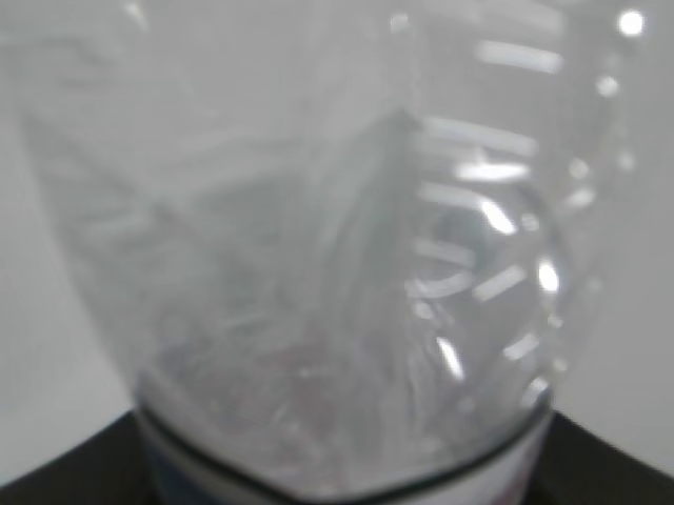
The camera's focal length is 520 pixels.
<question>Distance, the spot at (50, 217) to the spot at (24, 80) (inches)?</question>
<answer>about 2.8 inches</answer>
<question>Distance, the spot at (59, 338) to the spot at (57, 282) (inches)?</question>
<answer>about 1.2 inches</answer>
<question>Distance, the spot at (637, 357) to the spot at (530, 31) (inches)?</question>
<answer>about 9.1 inches</answer>
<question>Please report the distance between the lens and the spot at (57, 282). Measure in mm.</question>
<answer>about 286 millimeters</answer>
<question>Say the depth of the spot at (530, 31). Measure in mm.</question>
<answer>about 367 millimeters</answer>
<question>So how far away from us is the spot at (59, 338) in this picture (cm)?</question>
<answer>about 29.0 centimeters</answer>
